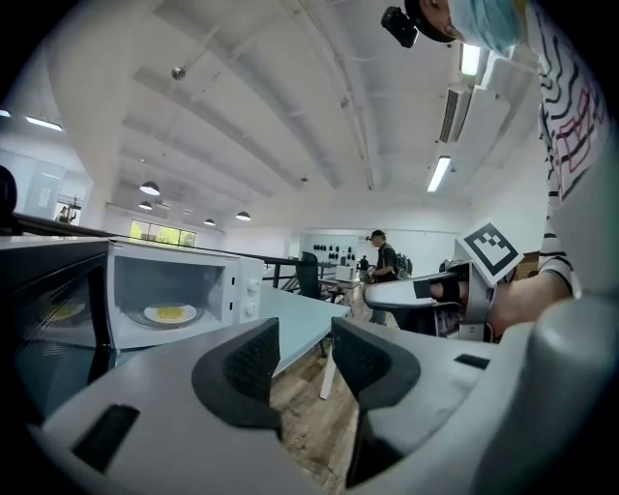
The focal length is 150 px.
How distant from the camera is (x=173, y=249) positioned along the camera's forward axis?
272 millimetres

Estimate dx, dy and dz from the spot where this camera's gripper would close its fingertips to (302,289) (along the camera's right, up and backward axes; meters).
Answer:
(-0.084, -0.464, -1.619)

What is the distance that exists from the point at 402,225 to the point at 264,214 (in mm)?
5144

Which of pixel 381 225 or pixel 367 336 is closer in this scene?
pixel 367 336

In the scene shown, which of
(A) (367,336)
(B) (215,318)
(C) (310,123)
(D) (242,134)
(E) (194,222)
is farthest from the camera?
(E) (194,222)

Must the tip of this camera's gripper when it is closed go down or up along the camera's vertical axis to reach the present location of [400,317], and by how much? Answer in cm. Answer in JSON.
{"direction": "down", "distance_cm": 2.5}

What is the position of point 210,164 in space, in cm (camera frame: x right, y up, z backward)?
(-286.3, 240.8, -345.9)

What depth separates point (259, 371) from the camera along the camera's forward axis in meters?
0.08

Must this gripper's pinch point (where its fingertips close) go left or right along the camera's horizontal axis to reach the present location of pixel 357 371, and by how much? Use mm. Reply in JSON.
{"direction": "right", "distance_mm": 23}

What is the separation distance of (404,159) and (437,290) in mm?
3988

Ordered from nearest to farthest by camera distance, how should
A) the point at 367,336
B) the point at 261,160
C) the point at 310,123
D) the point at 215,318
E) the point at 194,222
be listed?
the point at 367,336 < the point at 215,318 < the point at 310,123 < the point at 261,160 < the point at 194,222

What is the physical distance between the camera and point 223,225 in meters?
5.74

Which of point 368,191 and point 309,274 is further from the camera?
point 368,191

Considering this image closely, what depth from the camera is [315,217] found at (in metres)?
5.15

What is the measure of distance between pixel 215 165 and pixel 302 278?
169.21 inches

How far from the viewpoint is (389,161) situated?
3.02 meters

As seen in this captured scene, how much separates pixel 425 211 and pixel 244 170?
5.69 meters

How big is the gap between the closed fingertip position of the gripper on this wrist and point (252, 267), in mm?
392

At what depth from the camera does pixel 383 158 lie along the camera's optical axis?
295.7cm

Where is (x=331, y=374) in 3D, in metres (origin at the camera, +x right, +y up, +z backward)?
(0.164, -0.923, -0.849)

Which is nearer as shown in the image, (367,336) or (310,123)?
(367,336)

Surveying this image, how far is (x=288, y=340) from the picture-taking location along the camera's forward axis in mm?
442

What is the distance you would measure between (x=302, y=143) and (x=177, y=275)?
347.1cm

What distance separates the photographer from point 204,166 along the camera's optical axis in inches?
139.08

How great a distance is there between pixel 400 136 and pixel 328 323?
3439 millimetres

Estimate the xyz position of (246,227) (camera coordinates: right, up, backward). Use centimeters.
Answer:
(-267.8, 83.7, -596.0)

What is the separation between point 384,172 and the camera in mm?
3469
